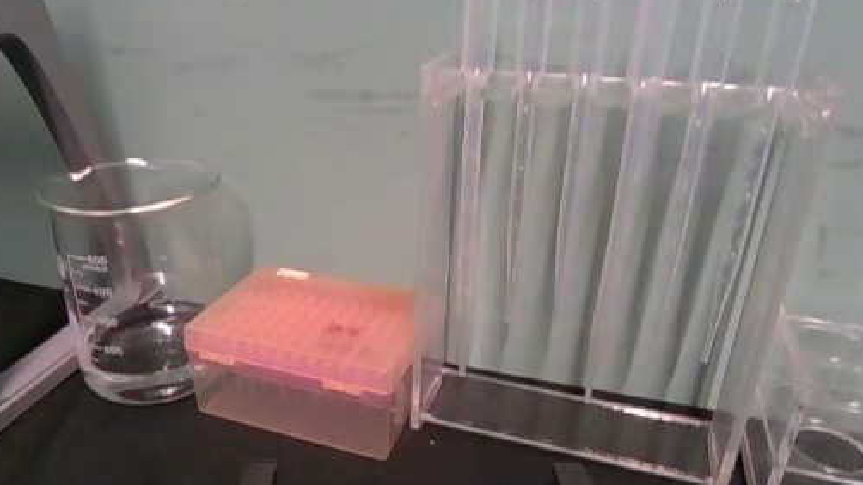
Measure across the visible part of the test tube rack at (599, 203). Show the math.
Physical size ≈ 17.8 cm
Opposite edges: (421, 159), (796, 246)
Apparent size = √((796 - 421)² + (246 - 159)²) = 385 px
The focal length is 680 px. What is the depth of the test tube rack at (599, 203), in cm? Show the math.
Distance from the camera = focal length × physical size / apparent size = 680 × 17.8 / 385 = 31.4 cm
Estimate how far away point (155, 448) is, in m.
0.344
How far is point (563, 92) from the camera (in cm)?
30.2
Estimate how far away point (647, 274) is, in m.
0.353
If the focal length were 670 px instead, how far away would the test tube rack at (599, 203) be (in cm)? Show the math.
Distance from the camera = focal length × physical size / apparent size = 670 × 17.8 / 385 = 31.0 cm
